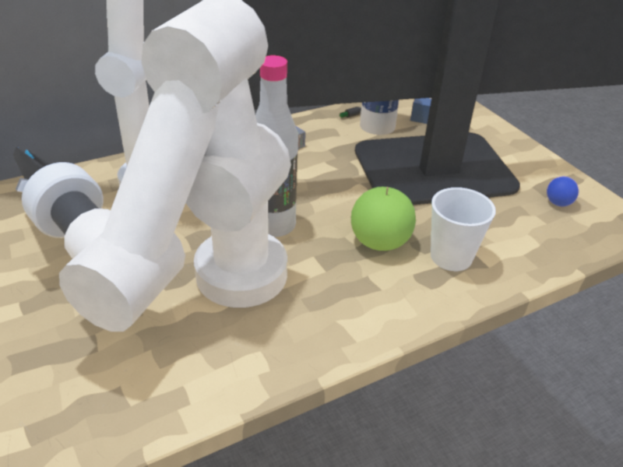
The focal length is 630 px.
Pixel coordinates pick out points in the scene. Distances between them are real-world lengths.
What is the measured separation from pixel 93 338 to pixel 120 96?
0.296m

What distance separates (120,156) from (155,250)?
0.404 m

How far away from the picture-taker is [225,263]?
71.6 centimetres

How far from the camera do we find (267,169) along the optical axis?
650 mm

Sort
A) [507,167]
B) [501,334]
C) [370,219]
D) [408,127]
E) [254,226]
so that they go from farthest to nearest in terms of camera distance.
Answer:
[501,334]
[408,127]
[507,167]
[370,219]
[254,226]

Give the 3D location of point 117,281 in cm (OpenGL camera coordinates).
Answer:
(-17.6, -4.4, -57.4)

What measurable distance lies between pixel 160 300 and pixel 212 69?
30.0cm

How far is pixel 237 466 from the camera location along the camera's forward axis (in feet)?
4.886

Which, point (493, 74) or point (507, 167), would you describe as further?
point (507, 167)

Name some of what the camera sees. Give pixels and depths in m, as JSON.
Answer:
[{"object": "ball", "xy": [562, 191], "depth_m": 0.878}, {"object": "plug", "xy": [350, 112], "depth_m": 1.073}, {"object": "cup", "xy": [455, 237], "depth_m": 0.748}, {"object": "block", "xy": [420, 110], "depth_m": 1.063}]

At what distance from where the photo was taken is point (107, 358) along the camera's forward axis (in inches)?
26.19

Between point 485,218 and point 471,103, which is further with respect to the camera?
point 471,103

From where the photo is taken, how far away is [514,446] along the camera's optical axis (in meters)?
1.559

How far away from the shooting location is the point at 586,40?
875 mm

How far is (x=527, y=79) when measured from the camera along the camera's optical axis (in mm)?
895

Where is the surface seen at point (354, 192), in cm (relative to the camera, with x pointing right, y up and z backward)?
(6.3, 5.9, -91.3)

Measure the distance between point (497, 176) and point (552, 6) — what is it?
0.244 metres

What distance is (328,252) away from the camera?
80.9 cm
